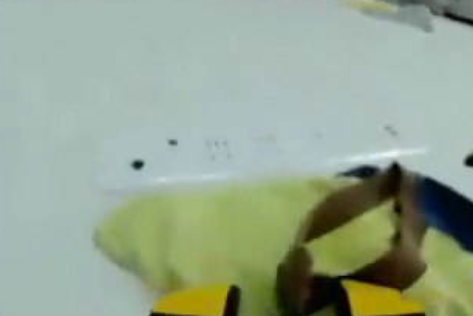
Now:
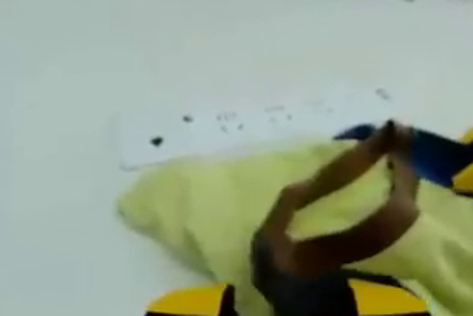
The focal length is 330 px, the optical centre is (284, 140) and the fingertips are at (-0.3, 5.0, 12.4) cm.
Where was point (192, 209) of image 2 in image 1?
[175, 244]
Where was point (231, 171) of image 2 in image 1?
[220, 203]
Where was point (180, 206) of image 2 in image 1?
[161, 239]
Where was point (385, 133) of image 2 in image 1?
[391, 176]
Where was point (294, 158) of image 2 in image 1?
[291, 194]
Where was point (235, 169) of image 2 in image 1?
[225, 202]
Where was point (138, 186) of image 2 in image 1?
[117, 214]
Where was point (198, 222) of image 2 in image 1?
[181, 258]
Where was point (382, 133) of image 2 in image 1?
[387, 176]
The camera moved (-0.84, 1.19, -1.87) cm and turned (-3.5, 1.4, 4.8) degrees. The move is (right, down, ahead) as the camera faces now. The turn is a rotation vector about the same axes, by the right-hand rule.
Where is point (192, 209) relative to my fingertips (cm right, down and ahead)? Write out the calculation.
In image 1: (175, 244)
Lens distortion: too large to triangulate
Estimated depth ≈ 17.4 cm
Right of the camera ≈ -5.1 cm
Down from the camera ≈ 3.8 cm
Offset = (right, down, depth) - fingertips = (-5.1, 3.8, 17.4) - (-0.3, 5.0, 12.4) = (-4.8, -1.2, 5.0) cm
Would closing now pinch that exact spot? no
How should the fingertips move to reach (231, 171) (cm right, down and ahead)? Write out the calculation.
In image 1: (220, 203)
Lens distortion: too large to triangulate
Estimated depth ≈ 20.9 cm
Right of the camera = (x - centre x) * depth / focal length = (231 - 284) * 20.9 / 330 = -3.4 cm
Down from the camera = (y - centre y) * depth / focal length = (171 - 140) * 20.9 / 330 = 2.0 cm
Offset = (right, down, depth) - fingertips = (-3.4, 2.0, 20.9) - (-0.3, 5.0, 12.4) = (-3.1, -3.0, 8.5) cm
Would closing now pinch that exact spot? no
